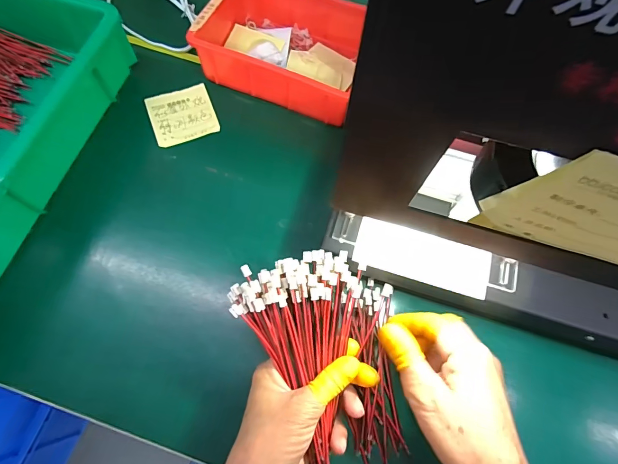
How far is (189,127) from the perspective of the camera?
41.3cm

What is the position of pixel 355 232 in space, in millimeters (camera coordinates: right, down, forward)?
(40, 1, 304)

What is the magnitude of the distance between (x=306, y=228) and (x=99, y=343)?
8.81 inches

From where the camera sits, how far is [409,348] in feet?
0.785

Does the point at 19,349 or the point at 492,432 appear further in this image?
the point at 19,349

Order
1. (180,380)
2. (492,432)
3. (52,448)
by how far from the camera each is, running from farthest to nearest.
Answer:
(52,448) → (180,380) → (492,432)

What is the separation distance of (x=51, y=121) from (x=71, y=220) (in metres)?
0.103

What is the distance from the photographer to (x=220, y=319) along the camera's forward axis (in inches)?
13.25

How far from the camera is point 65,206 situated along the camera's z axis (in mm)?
376

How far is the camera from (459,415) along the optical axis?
0.214 m

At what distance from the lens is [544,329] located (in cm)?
31.0

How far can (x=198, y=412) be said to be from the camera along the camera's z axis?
30.1cm

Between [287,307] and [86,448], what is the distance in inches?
41.29

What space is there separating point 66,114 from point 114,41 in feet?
0.324

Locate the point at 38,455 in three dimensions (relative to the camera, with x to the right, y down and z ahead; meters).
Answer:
(-0.622, 0.513, 0.799)

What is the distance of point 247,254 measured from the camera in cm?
36.2

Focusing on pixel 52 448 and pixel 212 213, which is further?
pixel 52 448

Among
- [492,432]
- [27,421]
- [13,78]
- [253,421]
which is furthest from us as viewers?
[27,421]

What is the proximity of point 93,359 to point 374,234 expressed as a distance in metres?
0.279

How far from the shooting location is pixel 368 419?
295 millimetres

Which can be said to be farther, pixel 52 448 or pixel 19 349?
pixel 52 448

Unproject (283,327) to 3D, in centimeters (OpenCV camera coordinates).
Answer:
(-1.9, 7.2, 26.3)

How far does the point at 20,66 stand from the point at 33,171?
0.656 feet
